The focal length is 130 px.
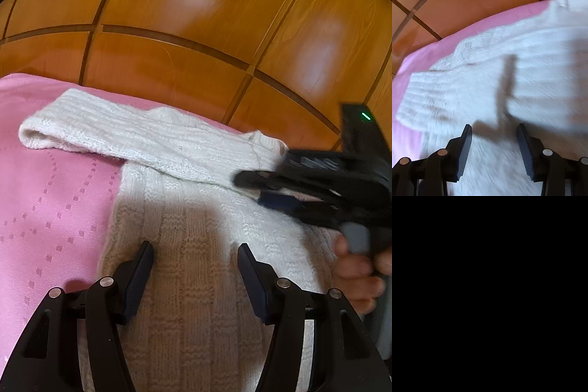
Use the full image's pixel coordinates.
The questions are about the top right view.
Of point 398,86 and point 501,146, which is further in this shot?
point 398,86

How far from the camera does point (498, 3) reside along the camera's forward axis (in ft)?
0.860

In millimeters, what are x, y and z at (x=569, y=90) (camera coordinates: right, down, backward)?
(63, -6, -92)

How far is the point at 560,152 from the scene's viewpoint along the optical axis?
0.270ft

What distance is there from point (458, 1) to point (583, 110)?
1.182 ft

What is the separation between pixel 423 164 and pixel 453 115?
93 millimetres

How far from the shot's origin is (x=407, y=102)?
24.2 cm

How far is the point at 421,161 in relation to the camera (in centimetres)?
6.9

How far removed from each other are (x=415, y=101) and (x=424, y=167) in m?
0.195

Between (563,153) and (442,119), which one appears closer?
(563,153)

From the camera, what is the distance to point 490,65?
15.5cm

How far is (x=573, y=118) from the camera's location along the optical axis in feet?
0.272

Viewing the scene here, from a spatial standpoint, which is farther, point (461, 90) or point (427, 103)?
point (427, 103)

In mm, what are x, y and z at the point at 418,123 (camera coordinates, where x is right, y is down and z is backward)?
(-118, 43, -192)

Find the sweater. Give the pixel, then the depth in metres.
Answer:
[557,85], 0.100 metres

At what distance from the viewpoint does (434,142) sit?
0.517ft

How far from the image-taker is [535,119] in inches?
3.96

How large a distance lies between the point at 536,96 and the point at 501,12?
0.261m
